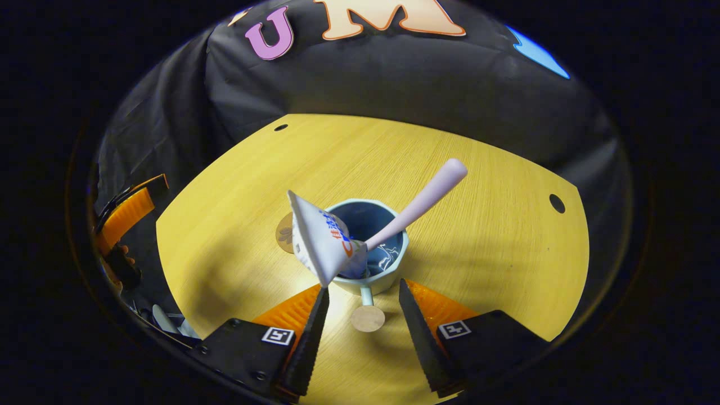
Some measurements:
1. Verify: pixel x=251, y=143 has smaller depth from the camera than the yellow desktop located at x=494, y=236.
no
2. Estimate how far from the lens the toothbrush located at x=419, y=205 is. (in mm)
I'd estimate 87mm.
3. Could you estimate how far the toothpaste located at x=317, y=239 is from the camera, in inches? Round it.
Looks like 3in.
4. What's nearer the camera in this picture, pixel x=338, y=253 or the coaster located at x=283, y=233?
Closer: pixel x=338, y=253
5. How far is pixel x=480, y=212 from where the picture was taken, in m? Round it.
Looks like 0.21m.
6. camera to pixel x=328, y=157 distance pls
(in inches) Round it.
It's 14in away.
